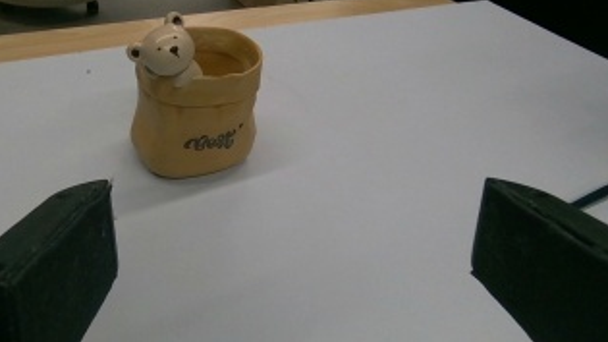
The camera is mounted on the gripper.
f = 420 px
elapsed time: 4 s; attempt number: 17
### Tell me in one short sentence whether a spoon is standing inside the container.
No, there is no spoon in the container.

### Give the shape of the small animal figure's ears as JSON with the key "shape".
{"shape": "round"}

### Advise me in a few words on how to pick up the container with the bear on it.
Grip its sides gently, avoiding the bear.

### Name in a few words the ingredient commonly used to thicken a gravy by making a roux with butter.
Wheat flour

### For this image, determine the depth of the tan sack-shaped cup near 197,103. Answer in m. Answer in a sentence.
The tan sack-shaped cup near 197,103 sits 0.242 meters from the camera.

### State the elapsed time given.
4 seconds

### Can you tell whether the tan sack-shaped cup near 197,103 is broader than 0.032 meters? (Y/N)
Y

